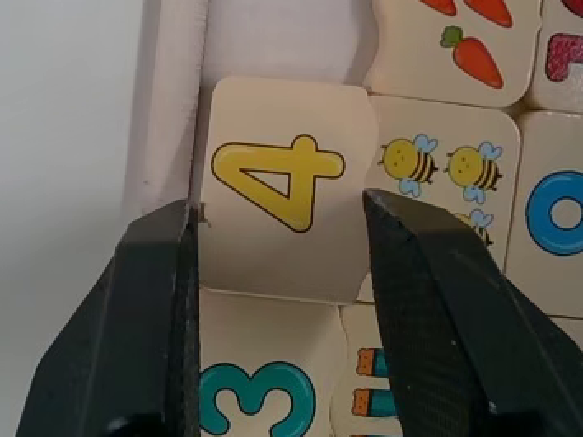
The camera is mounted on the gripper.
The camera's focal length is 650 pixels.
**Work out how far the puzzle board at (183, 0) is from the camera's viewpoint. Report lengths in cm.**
Approximately 10.6 cm.

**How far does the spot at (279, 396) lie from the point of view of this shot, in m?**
The camera is 0.117 m from the spot at (279, 396).

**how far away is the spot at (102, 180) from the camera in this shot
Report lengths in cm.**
11.0 cm or so.

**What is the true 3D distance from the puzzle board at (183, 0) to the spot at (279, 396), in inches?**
2.8 in or so.

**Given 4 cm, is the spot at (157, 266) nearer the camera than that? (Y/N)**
N

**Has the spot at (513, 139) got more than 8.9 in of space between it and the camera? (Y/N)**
N

